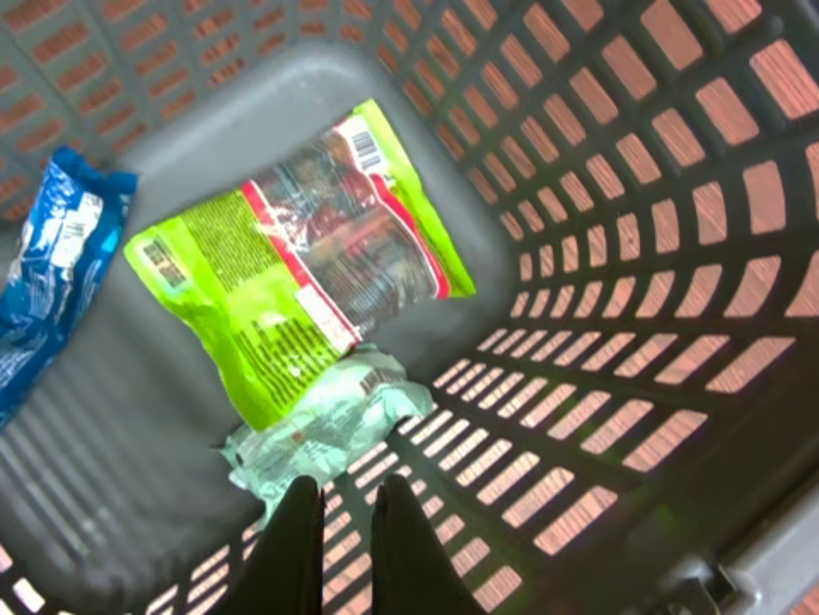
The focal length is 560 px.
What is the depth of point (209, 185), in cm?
36.0
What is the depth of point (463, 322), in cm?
36.8
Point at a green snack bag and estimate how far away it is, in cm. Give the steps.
Pixel: (299, 257)
Opposite edges: (197, 334), (425, 200)
Size in the image = sqrt((425 - 197)**2 + (334 - 200)**2) = 264 px
Real size ~ 16.0 cm
Distance from the camera = focal length * real size / size in the image = 560 * 16.0 / 264 = 33.9 cm
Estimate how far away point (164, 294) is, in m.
0.323
